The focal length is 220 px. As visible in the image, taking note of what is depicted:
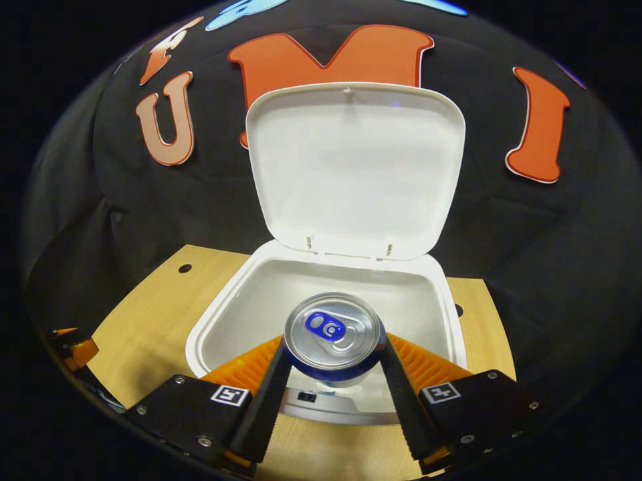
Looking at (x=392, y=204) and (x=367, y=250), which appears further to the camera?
(x=367, y=250)

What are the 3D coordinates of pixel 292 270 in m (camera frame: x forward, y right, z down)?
(0.242, -0.033, 0.039)

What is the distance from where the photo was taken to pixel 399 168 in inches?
6.15

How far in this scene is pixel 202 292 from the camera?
20.12 inches

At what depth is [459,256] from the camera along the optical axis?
436mm

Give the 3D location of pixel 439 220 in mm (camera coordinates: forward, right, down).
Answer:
(170, 106, -21)

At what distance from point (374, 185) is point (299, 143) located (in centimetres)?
7.7

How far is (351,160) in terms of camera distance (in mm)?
165

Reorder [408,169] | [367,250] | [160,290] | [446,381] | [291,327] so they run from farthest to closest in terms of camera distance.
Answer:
[160,290], [367,250], [408,169], [291,327], [446,381]

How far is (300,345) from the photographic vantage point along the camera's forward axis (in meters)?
0.114

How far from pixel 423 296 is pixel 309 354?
138mm

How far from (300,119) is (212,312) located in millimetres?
191

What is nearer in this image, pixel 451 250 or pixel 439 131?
pixel 439 131

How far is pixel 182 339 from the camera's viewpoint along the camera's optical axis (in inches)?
14.49

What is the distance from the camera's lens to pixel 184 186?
1.591 feet

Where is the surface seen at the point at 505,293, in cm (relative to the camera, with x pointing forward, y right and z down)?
(42.4, 52.5, 16.9)

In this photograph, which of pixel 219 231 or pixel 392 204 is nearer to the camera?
pixel 392 204

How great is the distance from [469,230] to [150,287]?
0.909m

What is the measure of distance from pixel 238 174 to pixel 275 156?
283 millimetres

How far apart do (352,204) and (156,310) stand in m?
0.608

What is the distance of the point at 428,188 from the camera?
0.157 meters

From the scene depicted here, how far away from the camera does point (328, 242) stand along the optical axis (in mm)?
223

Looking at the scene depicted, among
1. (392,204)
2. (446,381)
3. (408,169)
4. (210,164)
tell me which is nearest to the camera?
(446,381)
